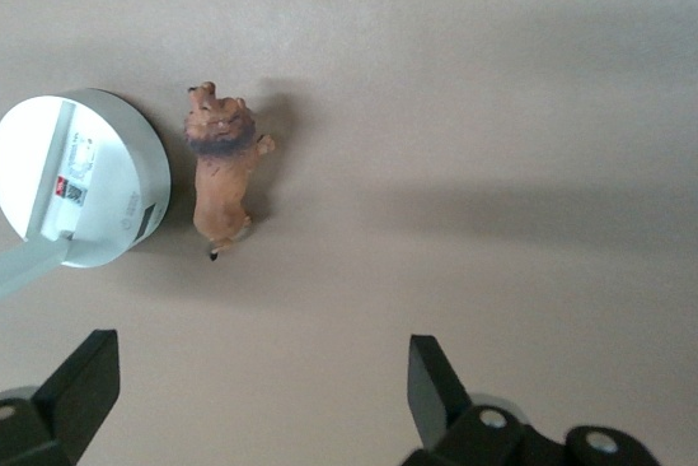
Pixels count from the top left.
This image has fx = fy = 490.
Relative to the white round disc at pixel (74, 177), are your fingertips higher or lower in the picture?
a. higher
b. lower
b
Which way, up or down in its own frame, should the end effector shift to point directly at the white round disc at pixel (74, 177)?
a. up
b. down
a
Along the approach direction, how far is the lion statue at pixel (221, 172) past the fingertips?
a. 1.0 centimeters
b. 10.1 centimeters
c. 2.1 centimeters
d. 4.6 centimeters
b
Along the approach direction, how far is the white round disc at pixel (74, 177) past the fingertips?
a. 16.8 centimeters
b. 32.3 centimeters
a
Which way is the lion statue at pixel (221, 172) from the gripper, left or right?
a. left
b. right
a
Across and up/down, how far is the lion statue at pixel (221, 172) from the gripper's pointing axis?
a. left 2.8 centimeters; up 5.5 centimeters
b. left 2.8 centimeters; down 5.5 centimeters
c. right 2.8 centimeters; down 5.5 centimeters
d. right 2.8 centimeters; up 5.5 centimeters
a
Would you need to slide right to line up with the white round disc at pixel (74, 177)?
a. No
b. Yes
a
